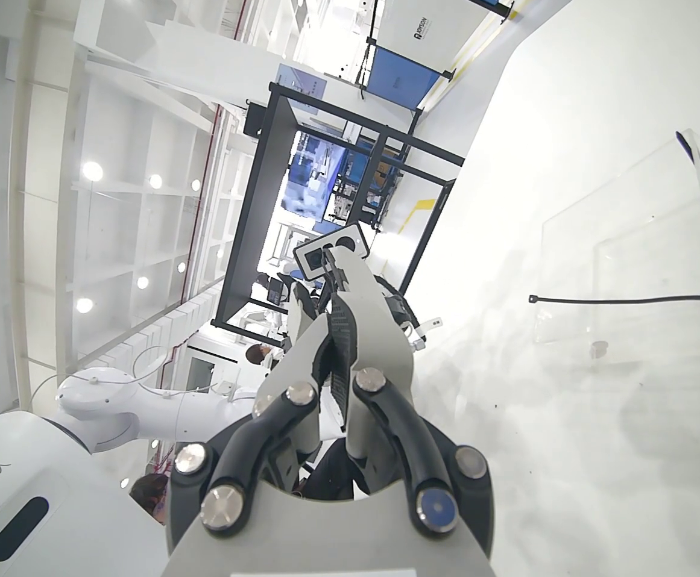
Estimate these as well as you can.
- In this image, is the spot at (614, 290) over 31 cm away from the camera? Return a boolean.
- False
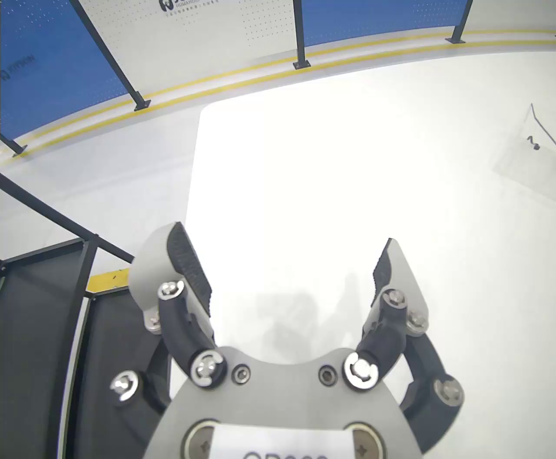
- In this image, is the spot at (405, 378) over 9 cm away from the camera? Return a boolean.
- True
